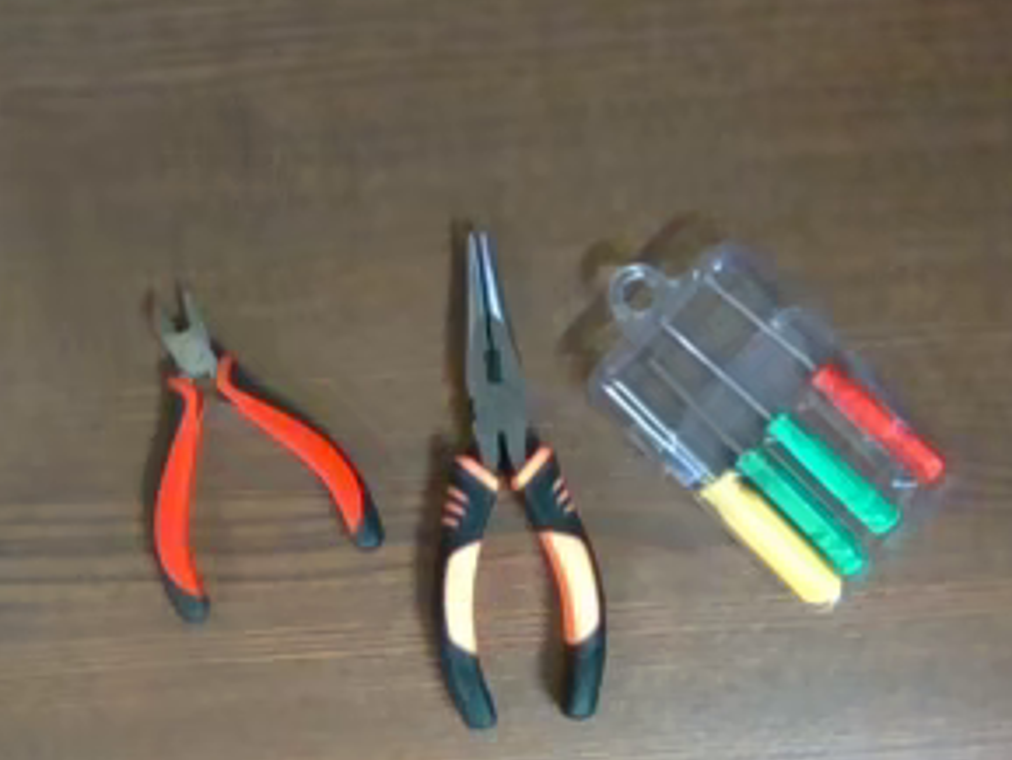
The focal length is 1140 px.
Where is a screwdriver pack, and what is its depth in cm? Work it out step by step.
Position in the image: (730, 383)
Opposite edges: (618, 270), (893, 545)
Size in pixels = √((893 - 618)² + (545 - 270)²) = 389 px
Real size ≈ 13.5 cm
Distance from the camera = focal length × real size / size in pixels = 1140 × 13.5 / 389 = 39.6 cm
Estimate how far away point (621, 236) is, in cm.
40.0
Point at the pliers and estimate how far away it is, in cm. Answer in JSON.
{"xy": [187, 341], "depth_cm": 39.1}
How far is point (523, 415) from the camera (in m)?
0.388
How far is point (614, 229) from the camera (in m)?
0.400
